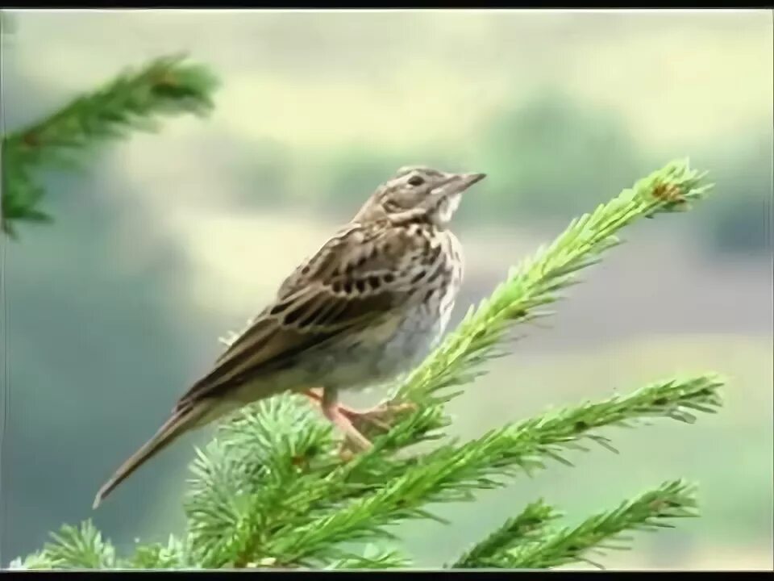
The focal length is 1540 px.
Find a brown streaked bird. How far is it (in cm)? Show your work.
Position in the image: (342, 315)
Edge pixels: (93, 505), (484, 176)
Size in pixels = √((484 - 93)² + (505 - 176)²) = 511 px
True size ≈ 14.5 cm
Distance from the camera = focal length · true size / size in pixels = 1540 · 14.5 / 511 = 43.7 cm
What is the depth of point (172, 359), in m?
0.445
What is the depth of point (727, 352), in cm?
44.8
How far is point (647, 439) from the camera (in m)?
0.448
